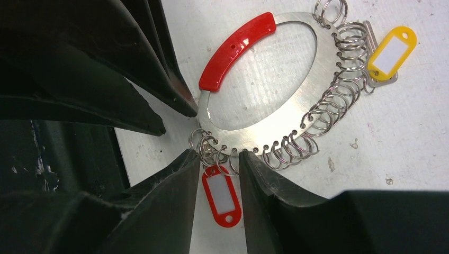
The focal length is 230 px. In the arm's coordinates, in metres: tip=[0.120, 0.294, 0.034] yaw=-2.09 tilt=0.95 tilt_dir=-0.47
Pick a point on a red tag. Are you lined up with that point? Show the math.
Red tag: at (217, 182)
Where the gripper would land if lowered vertically: (221, 153)
Gap right in the image ≈ -0.003 m
Gap up in the image ≈ -0.023 m
Image right, in the arm's axes = (cos(yaw), sin(yaw)) = (cos(-2.09), sin(-2.09)) = (-0.496, -0.868)
Image up, in the arm's axes = (-sin(yaw), cos(yaw)) = (0.868, -0.496)
Move = gap right × image right + gap up × image up = -0.003 × (-0.496, -0.868) + (-0.023) × (0.868, -0.496) = (-0.018, 0.014) m
New position = tip + move = (0.120, 0.294) + (-0.018, 0.014) = (0.102, 0.308) m
Length of the move = √((-0.018)² + 0.014²) = 0.023 m
Lined up (within 0.02 m)? 0.023 ≥ 0.02, so no
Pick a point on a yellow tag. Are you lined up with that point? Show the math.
Yellow tag: at (392, 53)
Where the gripper would land if lowered vertically: (221, 153)
Gap right in the image ≈ 0.133 m
Gap up in the image ≈ 0.077 m
Image right, in the arm's axes = (cos(yaw), sin(yaw)) = (cos(-2.09), sin(-2.09)) = (-0.496, -0.868)
Image up, in the arm's axes = (-sin(yaw), cos(yaw)) = (0.868, -0.496)
Move = gap right × image right + gap up × image up = 0.133 × (-0.496, -0.868) + 0.077 × (0.868, -0.496) = (0.001, -0.154) m
New position = tip + move = (0.120, 0.294) + (0.001, -0.154) = (0.121, 0.140) m
Length of the move = √(0.001² + (-0.154)²) = 0.154 m
Lined up (within 0.02 m)? 0.154 ≥ 0.02, so no
